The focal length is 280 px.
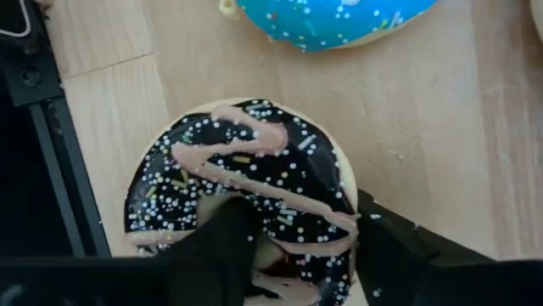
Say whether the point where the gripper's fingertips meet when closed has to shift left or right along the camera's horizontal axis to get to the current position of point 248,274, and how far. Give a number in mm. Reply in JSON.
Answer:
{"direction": "left", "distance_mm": 18}

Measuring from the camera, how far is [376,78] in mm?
90

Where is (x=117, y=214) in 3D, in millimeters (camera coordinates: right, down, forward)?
(-65, 25, 113)

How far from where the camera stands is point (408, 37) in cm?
8.7

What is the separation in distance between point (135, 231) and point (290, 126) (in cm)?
6.0

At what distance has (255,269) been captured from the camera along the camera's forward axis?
83 mm

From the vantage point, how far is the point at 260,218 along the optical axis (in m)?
0.081

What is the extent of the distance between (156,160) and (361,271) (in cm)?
7.3

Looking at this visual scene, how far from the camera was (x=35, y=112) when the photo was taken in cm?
11.2

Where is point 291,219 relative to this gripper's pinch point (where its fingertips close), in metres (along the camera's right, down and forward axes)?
(-0.005, 0.000, -0.030)

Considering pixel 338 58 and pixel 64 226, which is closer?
pixel 338 58

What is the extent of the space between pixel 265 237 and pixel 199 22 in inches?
2.98

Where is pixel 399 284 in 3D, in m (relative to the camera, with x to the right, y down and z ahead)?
(0.031, 0.032, 0.067)

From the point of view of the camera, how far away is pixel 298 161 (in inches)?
2.97

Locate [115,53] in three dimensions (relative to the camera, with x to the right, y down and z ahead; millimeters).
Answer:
(-59, -38, 101)

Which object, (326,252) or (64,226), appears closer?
(326,252)

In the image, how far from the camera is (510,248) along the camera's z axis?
0.303ft

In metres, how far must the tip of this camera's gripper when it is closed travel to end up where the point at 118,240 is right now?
0.079

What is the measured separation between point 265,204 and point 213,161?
0.76 inches

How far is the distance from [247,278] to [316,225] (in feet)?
0.087

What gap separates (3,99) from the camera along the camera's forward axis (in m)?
0.112

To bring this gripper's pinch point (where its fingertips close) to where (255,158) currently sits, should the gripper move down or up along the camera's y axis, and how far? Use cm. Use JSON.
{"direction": "up", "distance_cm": 1.7}

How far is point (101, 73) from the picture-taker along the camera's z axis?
10.3 centimetres

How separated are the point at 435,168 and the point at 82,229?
0.142 meters
